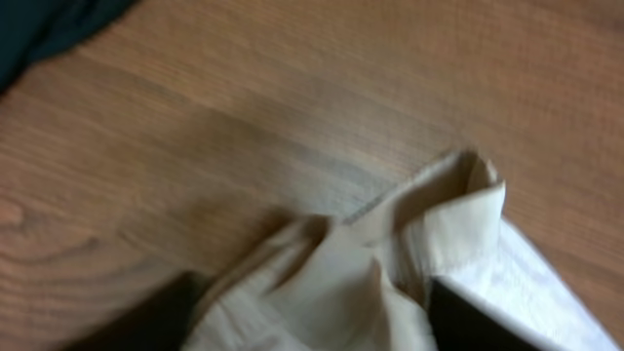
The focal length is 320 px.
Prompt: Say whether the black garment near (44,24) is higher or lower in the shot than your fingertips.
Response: higher

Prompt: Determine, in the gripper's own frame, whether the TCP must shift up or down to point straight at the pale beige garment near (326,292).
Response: down

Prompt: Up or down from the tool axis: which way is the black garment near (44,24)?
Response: up

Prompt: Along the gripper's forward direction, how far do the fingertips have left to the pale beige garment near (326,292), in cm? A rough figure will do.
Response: 6 cm

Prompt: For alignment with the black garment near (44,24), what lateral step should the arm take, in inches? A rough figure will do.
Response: 6 in to the left

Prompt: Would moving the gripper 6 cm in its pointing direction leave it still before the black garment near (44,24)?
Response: yes

